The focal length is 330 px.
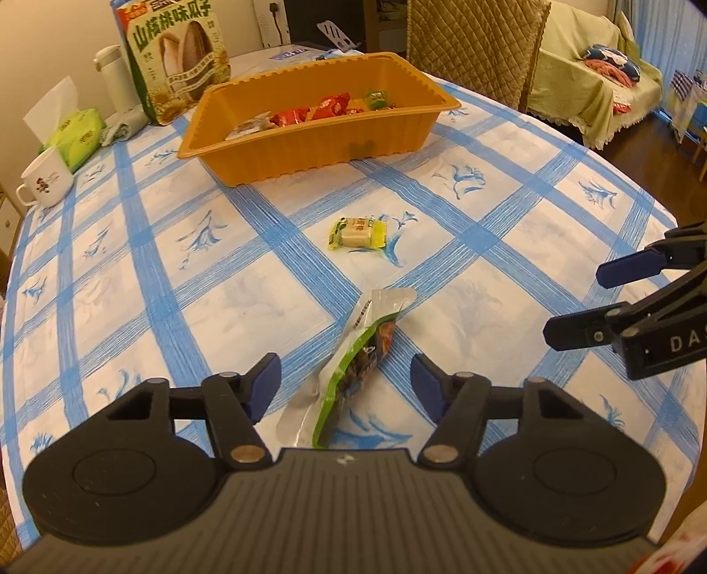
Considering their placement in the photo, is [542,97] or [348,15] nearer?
[348,15]

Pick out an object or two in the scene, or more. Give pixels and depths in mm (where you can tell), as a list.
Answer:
- white mug (44,178)
- green tissue pack (77,137)
- tall sunflower-seed bag (176,58): 415 mm
- orange tray (309,146): 293 mm
- small yellow wrapped snack (359,232): 250 mm

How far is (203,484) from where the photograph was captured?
4.8 cm

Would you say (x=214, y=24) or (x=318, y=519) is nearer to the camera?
(x=318, y=519)

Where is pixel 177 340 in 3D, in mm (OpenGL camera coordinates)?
(-125, -46, -220)

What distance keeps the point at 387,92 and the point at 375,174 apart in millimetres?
183

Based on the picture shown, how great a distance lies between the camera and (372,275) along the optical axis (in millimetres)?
239

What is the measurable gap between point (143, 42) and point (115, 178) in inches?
9.05

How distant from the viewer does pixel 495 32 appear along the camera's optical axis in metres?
0.611

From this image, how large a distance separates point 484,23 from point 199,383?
0.976m

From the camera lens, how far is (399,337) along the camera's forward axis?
207mm

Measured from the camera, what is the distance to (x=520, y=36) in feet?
1.866

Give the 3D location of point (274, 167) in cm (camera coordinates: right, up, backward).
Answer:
(-7.0, 11.1, -30.8)

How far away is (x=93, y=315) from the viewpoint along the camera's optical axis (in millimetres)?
242

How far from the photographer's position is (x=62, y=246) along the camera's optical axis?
1.035ft

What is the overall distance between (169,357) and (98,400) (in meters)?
0.078

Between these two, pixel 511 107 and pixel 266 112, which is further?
pixel 511 107

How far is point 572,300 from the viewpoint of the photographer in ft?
0.681
